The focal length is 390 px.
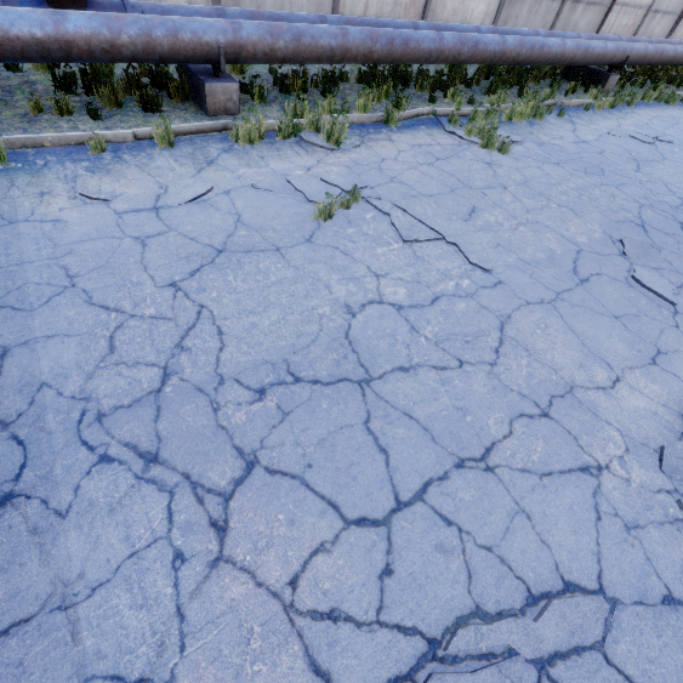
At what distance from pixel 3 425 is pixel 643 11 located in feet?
75.4

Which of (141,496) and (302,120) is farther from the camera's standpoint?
(302,120)

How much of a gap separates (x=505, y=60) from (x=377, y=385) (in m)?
9.78

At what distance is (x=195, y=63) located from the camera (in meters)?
5.99

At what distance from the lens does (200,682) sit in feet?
6.46

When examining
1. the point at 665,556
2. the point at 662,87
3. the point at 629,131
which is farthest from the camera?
the point at 662,87

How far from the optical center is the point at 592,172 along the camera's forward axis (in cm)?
722

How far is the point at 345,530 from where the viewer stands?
8.22 ft

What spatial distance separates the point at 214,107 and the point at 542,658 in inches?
306

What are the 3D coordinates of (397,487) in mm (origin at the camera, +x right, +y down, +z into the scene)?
(387, 1000, 2735)

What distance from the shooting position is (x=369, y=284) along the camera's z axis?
412 centimetres

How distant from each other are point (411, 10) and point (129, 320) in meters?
11.5

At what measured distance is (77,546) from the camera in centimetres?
225

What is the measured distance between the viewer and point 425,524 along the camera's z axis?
8.53 ft

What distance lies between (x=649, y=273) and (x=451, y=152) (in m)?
3.76

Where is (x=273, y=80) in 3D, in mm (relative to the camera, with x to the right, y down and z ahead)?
(-1415, -5455, 7854)

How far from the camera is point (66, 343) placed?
311cm

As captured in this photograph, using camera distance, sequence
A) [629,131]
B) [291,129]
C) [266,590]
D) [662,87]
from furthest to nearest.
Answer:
1. [662,87]
2. [629,131]
3. [291,129]
4. [266,590]

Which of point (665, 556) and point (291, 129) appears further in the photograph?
point (291, 129)

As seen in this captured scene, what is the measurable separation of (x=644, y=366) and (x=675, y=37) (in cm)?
2247

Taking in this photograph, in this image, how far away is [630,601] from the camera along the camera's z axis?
2478 millimetres

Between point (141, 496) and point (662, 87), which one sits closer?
point (141, 496)

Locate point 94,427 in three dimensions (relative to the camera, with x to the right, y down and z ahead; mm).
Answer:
(-1701, 586, 2704)
